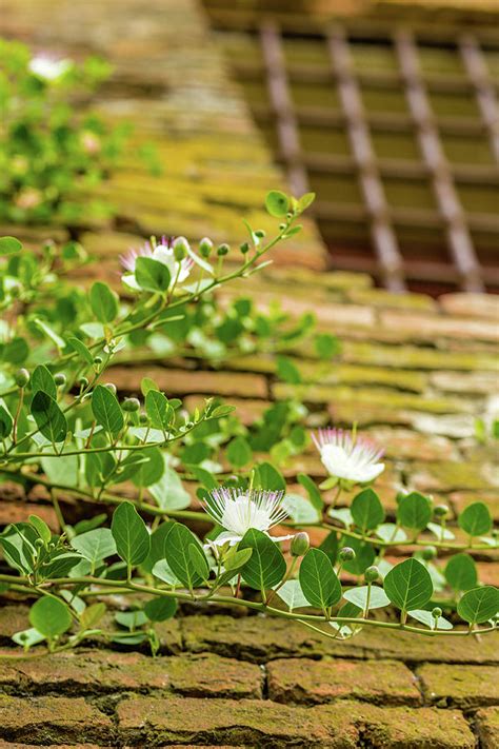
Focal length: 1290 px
Which is at a greater distance from the camera, the spot at pixel column 467, row 347 or the white caper flower seen at column 348, row 455? The spot at pixel column 467, row 347
Give me the depth of the small green leaf seen at column 130, row 534. (in centimeters) 87.1 centimetres
What depth would a depth sensor at the camera report for the spot at pixel column 452, row 403 in centimeters? 132.0 centimetres
Give me the range from the camera to the spot at pixel column 0, row 614. (in centimeters) 96.5 centimetres
Distance from camera to the spot at pixel column 467, row 332: does it exceed 300 centimetres? No
